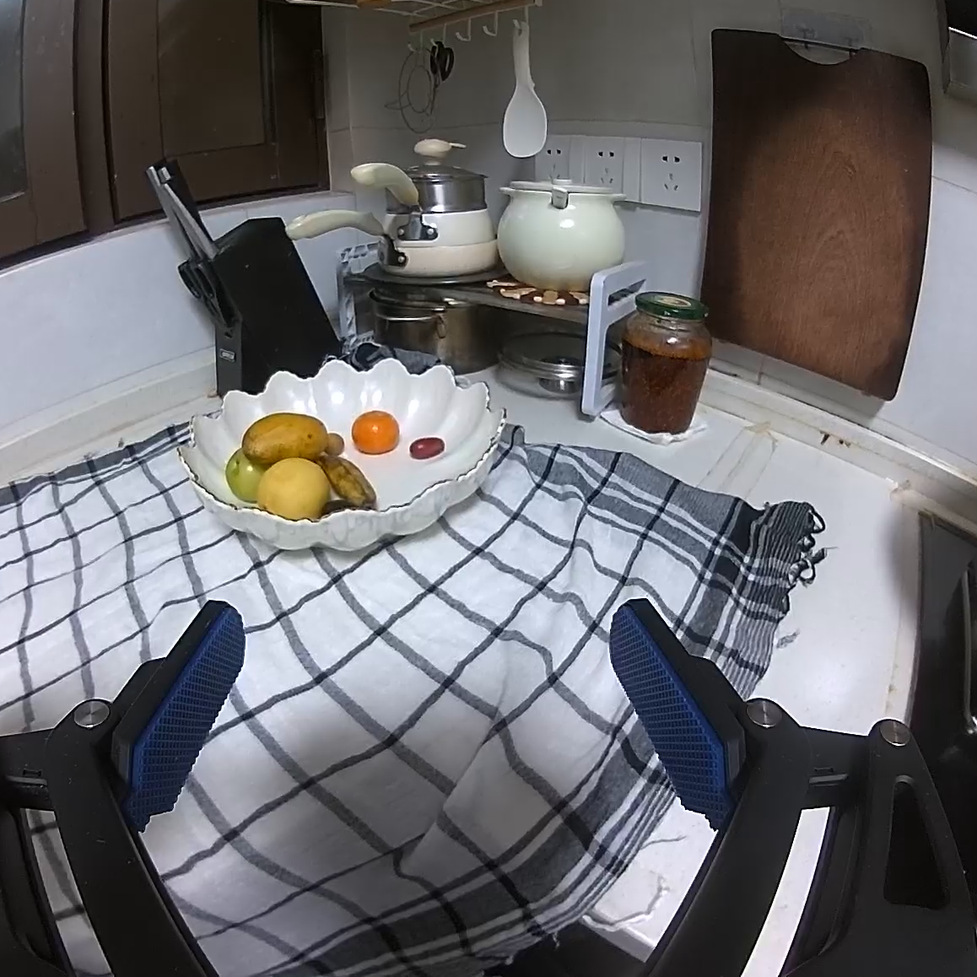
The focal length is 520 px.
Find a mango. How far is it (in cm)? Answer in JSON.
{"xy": [284, 437], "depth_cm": 41.0}
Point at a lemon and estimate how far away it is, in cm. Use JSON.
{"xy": [293, 488], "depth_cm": 38.5}
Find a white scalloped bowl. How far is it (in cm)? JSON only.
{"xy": [461, 403], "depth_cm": 50.9}
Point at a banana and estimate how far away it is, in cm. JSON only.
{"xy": [349, 477], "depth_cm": 42.2}
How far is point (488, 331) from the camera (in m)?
0.695
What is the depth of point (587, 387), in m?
0.541
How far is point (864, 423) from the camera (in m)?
0.461
